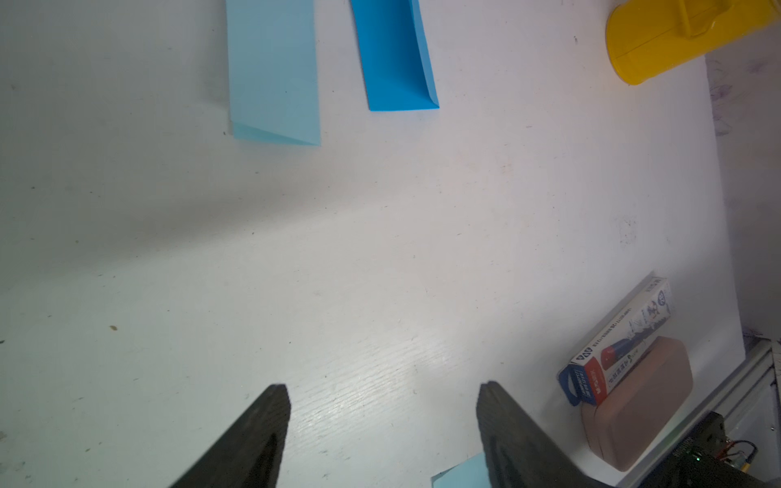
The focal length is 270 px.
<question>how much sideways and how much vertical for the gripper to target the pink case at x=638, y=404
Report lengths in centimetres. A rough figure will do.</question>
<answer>Right 28 centimetres, down 20 centimetres</answer>
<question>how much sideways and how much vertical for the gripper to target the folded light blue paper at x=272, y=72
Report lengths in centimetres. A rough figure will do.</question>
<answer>Left 7 centimetres, up 10 centimetres</answer>
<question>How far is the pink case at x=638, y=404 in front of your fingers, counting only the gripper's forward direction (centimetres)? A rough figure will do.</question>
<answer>13 centimetres</answer>
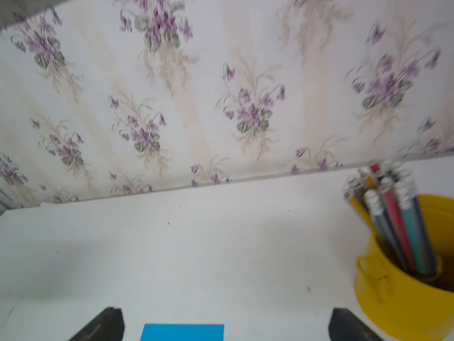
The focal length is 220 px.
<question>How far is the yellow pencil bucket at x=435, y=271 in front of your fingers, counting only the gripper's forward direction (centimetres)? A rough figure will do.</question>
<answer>8 centimetres</answer>
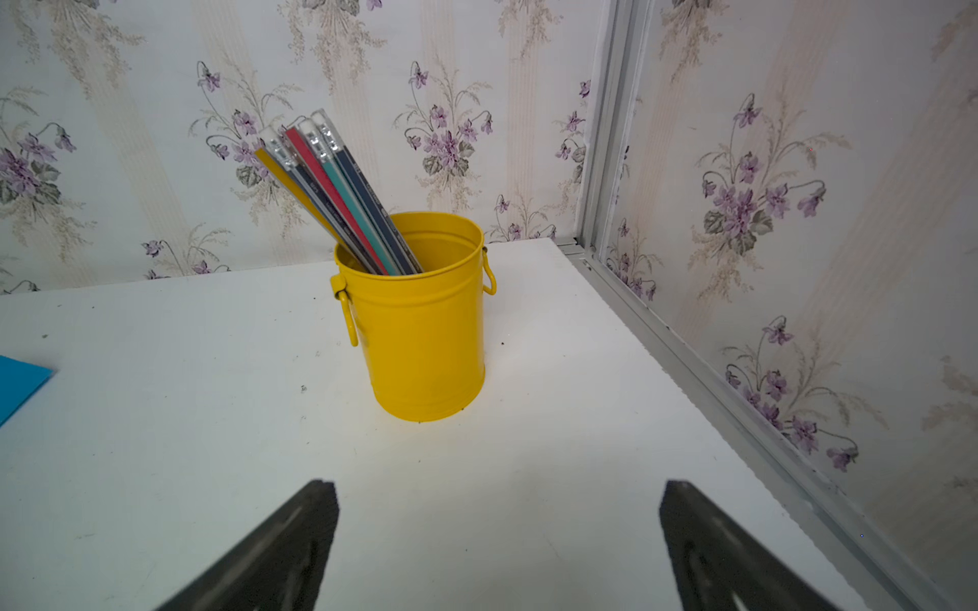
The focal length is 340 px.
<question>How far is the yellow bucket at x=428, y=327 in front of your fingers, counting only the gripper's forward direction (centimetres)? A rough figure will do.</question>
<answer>14 centimetres</answer>
